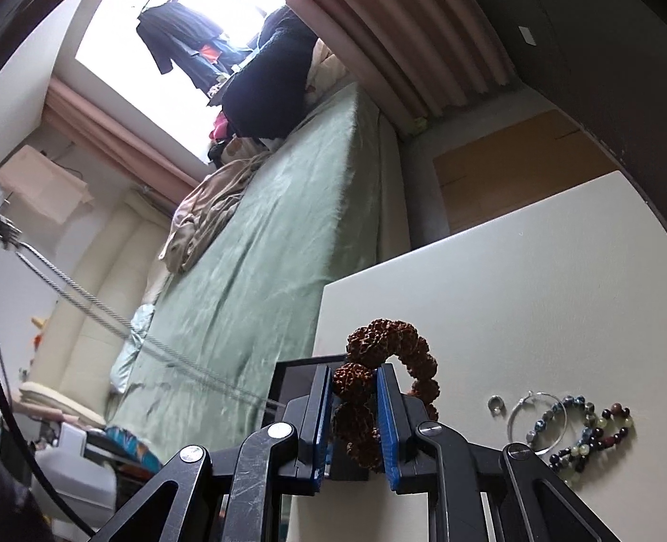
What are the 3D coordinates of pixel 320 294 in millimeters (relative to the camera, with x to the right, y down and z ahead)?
(-20, 35, 449)

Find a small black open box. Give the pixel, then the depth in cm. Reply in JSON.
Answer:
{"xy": [300, 377], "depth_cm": 30.8}

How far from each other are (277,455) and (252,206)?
1.090 m

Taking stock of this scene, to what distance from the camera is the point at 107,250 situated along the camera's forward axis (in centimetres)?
179.5

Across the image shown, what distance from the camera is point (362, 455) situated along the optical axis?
0.107m

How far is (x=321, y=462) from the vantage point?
0.227 ft

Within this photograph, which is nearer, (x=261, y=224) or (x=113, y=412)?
(x=261, y=224)

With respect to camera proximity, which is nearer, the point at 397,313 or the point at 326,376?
the point at 326,376

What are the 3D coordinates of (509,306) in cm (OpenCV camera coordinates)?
(16.0, 3.0, 23.1)

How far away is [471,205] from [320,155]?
0.543m

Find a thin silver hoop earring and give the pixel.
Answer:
[537, 420]

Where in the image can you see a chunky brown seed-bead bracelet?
(390, 353)

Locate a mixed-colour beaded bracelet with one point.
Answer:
[594,429]

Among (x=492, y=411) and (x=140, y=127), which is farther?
(x=140, y=127)

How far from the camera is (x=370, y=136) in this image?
997 mm

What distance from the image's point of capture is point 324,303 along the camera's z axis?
1.380 ft

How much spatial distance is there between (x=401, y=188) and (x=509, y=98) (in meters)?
0.900

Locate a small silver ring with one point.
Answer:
[496, 404]

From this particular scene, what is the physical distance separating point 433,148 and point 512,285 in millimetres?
1270

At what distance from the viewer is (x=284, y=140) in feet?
4.802

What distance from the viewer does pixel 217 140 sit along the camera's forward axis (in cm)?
192.2

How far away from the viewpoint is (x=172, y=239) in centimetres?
145.5
